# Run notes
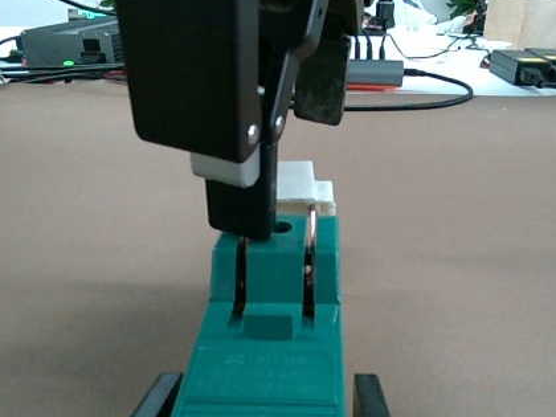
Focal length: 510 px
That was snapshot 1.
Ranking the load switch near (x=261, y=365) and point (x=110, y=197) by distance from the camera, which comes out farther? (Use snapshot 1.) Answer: point (x=110, y=197)
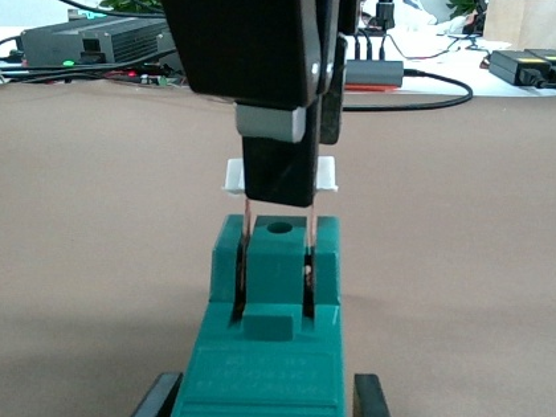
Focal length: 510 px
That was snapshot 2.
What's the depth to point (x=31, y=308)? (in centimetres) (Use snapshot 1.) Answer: 22.0
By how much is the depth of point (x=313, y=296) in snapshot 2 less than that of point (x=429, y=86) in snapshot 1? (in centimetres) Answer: 45.0
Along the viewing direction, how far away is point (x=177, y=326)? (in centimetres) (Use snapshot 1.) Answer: 20.7
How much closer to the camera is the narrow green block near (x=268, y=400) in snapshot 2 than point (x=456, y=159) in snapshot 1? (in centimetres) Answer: 25.3
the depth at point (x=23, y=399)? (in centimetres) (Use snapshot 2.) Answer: 17.3
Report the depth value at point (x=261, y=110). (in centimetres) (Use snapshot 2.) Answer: 13.8
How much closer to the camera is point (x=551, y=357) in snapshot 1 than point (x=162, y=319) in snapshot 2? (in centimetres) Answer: 3.0
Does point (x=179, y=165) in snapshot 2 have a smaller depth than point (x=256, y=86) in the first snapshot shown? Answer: no
